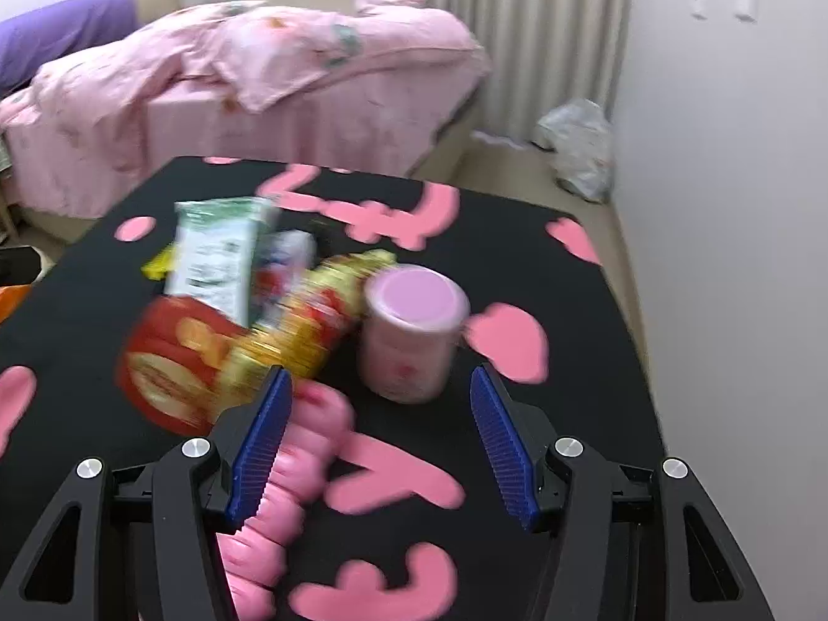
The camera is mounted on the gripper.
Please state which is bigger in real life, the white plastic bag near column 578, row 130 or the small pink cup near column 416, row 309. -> the white plastic bag
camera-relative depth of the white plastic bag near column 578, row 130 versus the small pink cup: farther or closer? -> farther
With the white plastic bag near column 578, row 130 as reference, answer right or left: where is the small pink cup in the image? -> left
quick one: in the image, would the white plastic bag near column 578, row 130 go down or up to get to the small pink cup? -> down
